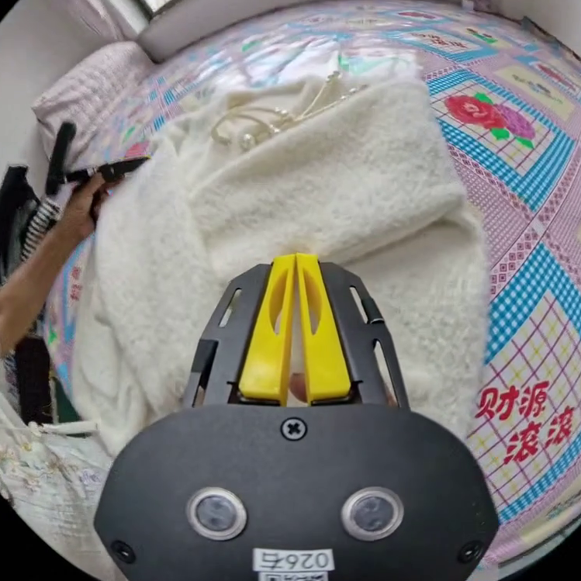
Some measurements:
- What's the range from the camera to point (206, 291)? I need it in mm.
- 183 mm
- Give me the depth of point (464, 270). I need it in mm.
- 141 mm
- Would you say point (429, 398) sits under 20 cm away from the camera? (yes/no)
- yes
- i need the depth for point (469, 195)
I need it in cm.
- 17.0 cm
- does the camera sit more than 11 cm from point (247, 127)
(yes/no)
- yes
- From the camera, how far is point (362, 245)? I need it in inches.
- 6.4 in
